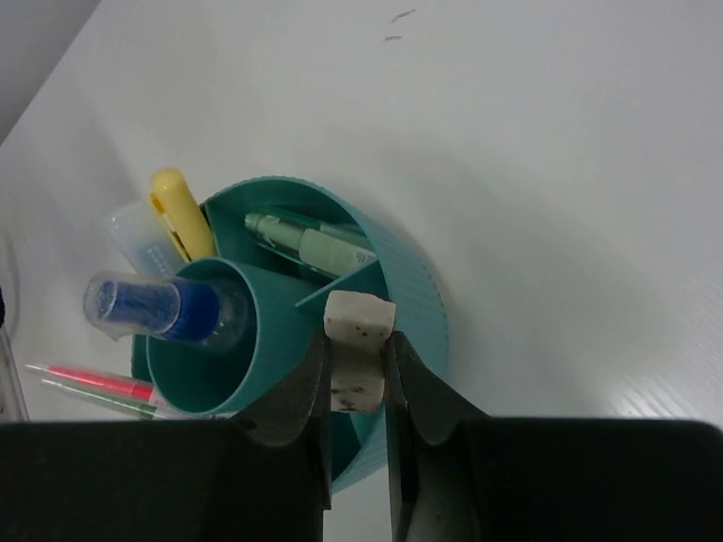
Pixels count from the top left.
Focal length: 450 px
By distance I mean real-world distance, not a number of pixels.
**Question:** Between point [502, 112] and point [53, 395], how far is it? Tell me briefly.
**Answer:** About 44.4 cm apart.

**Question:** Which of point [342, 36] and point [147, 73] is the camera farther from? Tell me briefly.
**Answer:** It would be point [147, 73].

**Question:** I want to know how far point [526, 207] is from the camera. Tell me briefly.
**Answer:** I'd say 24.2 cm.

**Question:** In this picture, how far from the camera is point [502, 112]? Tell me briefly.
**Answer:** The camera is 25.9 cm from point [502, 112].

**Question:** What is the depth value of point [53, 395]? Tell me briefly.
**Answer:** It's roughly 40.2 cm from the lens.

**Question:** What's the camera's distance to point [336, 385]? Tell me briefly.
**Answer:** 15.0 cm or so.

